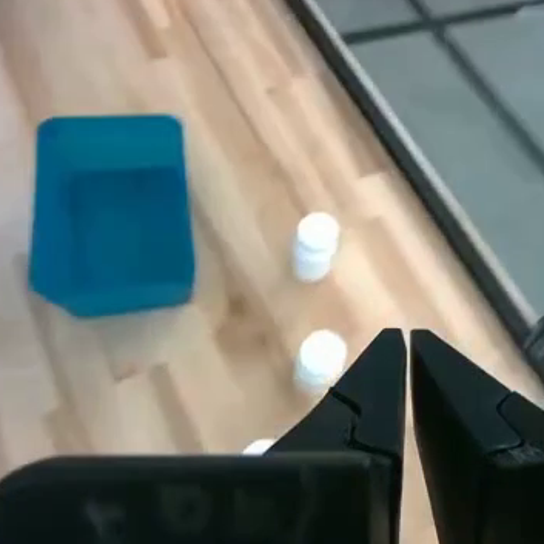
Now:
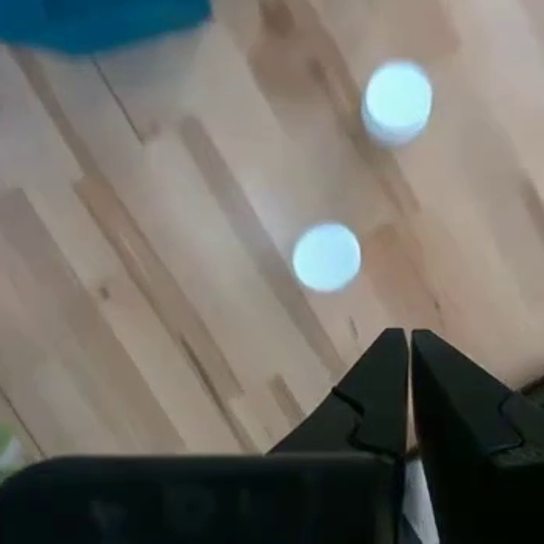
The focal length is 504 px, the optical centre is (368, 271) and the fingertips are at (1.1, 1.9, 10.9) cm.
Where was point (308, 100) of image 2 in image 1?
[253, 358]
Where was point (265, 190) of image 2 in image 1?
[211, 421]
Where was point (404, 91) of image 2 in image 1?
[327, 348]
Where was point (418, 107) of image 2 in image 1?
[337, 359]
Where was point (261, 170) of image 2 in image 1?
[210, 406]
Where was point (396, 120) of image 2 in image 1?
[319, 368]
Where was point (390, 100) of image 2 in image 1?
[317, 354]
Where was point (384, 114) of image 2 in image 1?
[313, 361]
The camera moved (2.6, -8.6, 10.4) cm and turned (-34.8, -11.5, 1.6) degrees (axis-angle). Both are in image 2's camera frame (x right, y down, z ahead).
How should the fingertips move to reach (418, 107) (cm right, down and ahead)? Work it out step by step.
In image 1: (337, 359)
Lens distortion: small
Without the rotation = (337, 359) rotated by (34.8, 11.5, -1.6) degrees = (442, 35)
Parallax in y = 35 - 107 = -72 px
Pixels from centre = 35 - 271 = -236 px
Depth = (focal length * move down - pixels from centre * move ahead) / parallax = (504 * (-8.6) - (-236) * 10.4) / (-72) = (-4334.4 - (-2454.4)) / (-72) = -1880 / (-72) = 26.1 cm
Right of the camera = (x - centre x) * depth / focal length = (418 - 368) * 26.1 / 504 = 2.6 cm
Down from the camera = (y - centre y) * depth / focal length = (107 - 271) * 26.1 / 504 = -8.5 cm
Offset = (right, down, depth) - fingertips = (2.6, -8.5, 26.1) - (1.1, 1.9, 10.9) = (1.5, -10.4, 15.2) cm
Between the fingers? no
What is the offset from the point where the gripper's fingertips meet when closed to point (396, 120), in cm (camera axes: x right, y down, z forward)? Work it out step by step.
In image 1: (319, 368)
Lens distortion: small
Without the rotation = (319, 368) rotated by (34.8, 11.5, -1.6) degrees = (422, 46)
Parallax in y = 46 - 120 = -74 px
Pixels from centre = 46 - 271 = -225 px
Depth = (focal length * move down - pixels from centre * move ahead) / parallax = (504 * (-8.6) - (-225) * 10.4) / (-74) = (-4334.4 - (-2340)) / (-74) = -1994.4 / (-74) = 27.0 cm
Right of the camera = (x - centre x) * depth / focal length = (396 - 368) * 27.0 / 504 = 1.5 cm
Down from the camera = (y - centre y) * depth / focal length = (120 - 271) * 27.0 / 504 = -8.1 cm
Offset = (right, down, depth) - fingertips = (1.5, -8.1, 27.0) - (1.1, 1.9, 10.9) = (0.4, -10.0, 16.1) cm
Between the fingers? no
